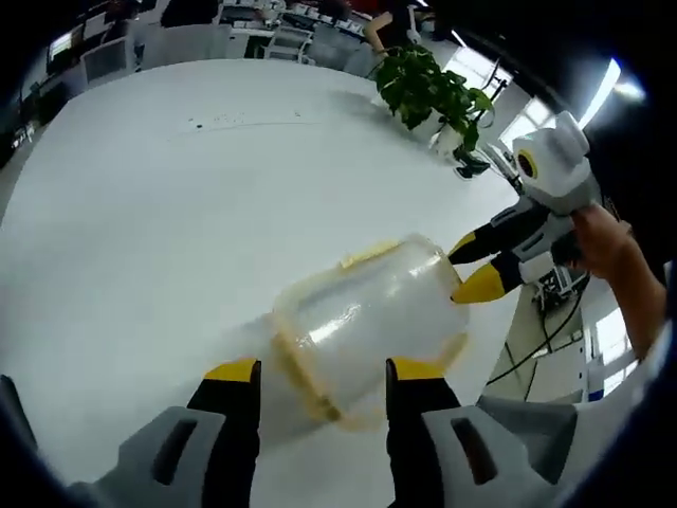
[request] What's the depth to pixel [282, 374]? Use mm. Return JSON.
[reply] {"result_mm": 168}
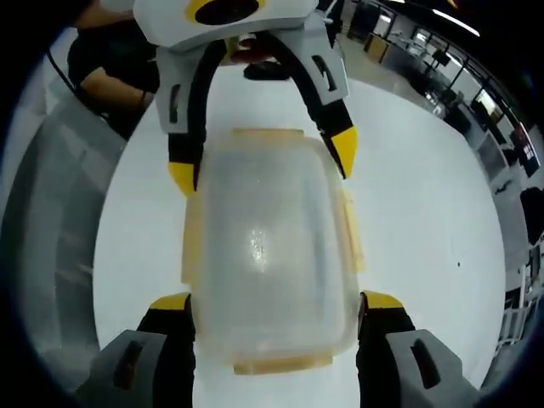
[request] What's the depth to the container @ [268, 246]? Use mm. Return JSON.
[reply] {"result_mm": 133}
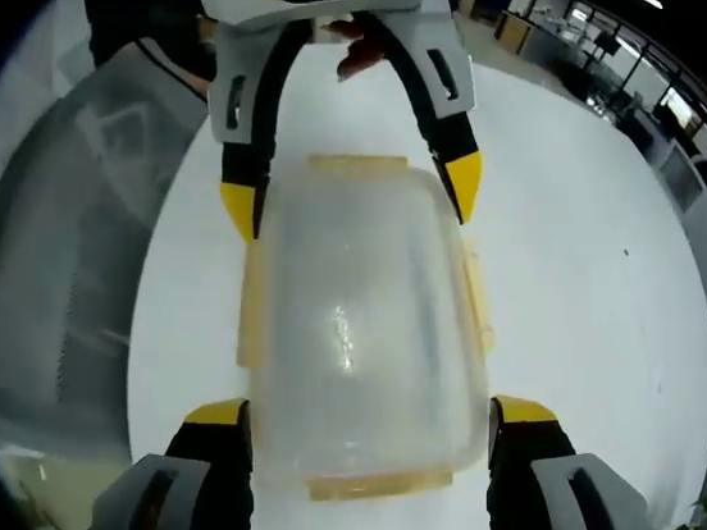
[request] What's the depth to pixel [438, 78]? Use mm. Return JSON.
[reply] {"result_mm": 93}
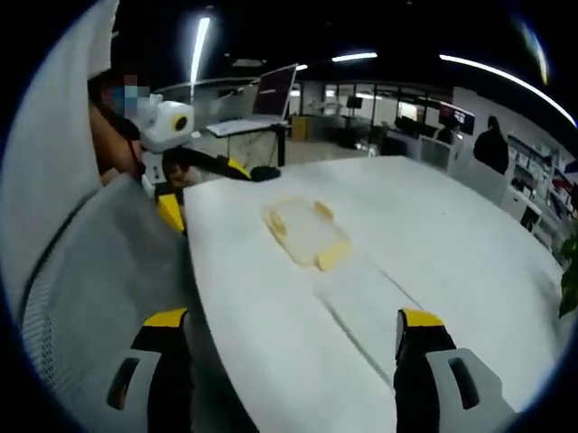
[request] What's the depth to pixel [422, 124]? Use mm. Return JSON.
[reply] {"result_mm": 3317}
